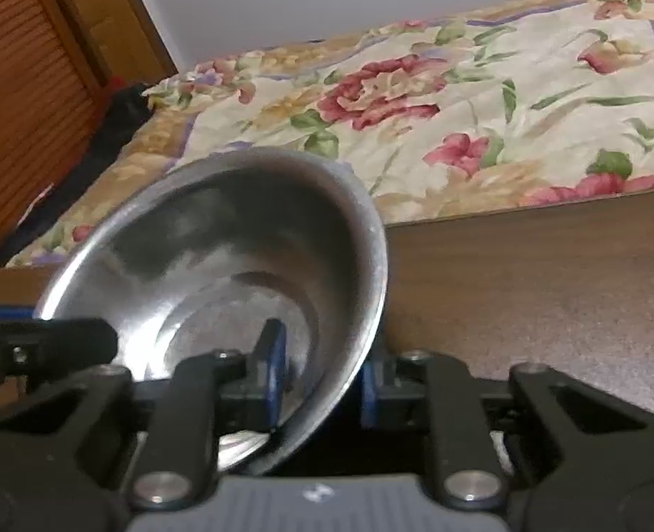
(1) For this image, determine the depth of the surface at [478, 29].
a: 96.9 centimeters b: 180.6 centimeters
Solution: a
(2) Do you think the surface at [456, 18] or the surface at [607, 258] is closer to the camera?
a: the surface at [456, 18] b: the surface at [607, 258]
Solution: b
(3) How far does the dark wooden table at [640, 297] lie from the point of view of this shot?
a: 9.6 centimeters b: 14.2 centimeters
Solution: b
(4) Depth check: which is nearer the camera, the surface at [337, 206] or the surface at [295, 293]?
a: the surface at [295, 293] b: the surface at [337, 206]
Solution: b
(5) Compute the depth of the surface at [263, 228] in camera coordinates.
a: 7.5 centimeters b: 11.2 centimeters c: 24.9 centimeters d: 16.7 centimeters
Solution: d
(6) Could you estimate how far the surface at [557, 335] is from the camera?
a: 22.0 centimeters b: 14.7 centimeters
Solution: b
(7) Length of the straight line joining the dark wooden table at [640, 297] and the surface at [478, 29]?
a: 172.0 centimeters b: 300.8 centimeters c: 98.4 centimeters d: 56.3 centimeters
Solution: c
